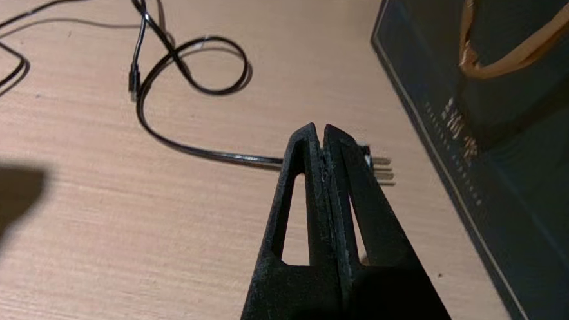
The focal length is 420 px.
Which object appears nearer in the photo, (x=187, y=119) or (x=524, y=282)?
(x=524, y=282)

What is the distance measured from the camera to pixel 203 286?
233mm

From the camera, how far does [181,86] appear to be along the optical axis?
340 mm

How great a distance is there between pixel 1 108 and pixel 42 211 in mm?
109

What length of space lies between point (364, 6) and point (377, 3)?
0.018 metres

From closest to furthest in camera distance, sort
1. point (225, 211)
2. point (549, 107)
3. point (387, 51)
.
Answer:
1. point (549, 107)
2. point (225, 211)
3. point (387, 51)

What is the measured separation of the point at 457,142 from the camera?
275 mm

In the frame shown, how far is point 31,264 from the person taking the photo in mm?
233

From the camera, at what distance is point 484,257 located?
25.6 centimetres

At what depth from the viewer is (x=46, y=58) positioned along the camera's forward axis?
34.9 centimetres

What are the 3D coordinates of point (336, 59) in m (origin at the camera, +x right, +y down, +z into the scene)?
(0.047, -0.092, 0.377)

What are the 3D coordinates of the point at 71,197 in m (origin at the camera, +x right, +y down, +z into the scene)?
(-0.135, 0.024, 0.263)

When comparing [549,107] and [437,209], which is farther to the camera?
[437,209]

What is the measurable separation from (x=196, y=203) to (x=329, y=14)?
0.257 metres

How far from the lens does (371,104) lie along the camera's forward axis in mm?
343

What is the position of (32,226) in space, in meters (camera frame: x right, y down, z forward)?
(-0.151, 0.040, 0.248)

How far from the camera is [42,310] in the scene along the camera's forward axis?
0.713ft

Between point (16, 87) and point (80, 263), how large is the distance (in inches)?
6.87

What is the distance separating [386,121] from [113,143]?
20.8 centimetres

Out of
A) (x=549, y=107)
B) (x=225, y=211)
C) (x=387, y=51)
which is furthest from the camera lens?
(x=387, y=51)

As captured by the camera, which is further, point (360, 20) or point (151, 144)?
point (360, 20)

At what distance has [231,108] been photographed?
1.076 ft

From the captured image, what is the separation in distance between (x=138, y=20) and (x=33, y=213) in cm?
21.8
